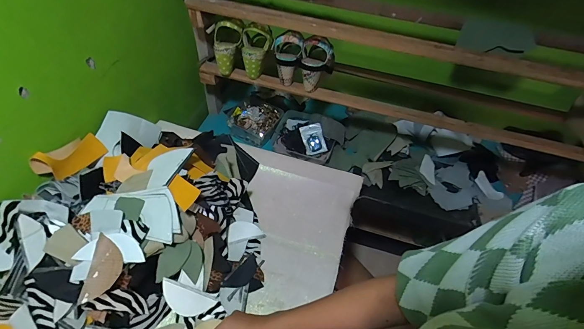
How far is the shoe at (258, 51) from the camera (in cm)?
89.0
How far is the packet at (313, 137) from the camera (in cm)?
103.4
